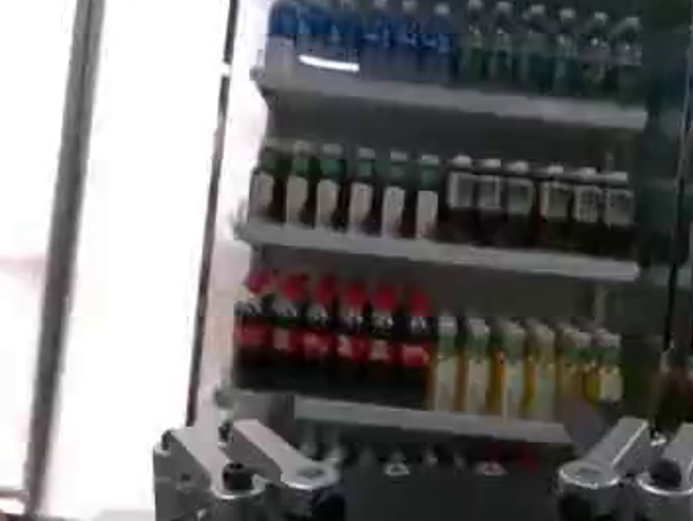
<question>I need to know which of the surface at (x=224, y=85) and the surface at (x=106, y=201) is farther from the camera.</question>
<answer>the surface at (x=106, y=201)</answer>
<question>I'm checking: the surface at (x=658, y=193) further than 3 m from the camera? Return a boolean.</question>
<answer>false</answer>
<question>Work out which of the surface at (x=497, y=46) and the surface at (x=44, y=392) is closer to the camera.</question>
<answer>the surface at (x=497, y=46)</answer>
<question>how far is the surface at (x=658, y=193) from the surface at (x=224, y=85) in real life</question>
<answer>roughly 0.95 m</answer>
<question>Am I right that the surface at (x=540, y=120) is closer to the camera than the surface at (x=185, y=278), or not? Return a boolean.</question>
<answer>true</answer>
